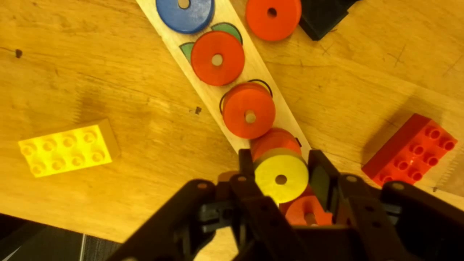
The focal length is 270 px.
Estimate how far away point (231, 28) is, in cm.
18.4
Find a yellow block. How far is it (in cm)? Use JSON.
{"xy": [69, 148], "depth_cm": 19.9}
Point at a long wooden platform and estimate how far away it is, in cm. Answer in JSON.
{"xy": [252, 61], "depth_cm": 19.2}
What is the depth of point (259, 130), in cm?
18.7
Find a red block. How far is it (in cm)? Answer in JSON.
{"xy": [409, 152], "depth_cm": 20.7}
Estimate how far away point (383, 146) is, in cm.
22.5
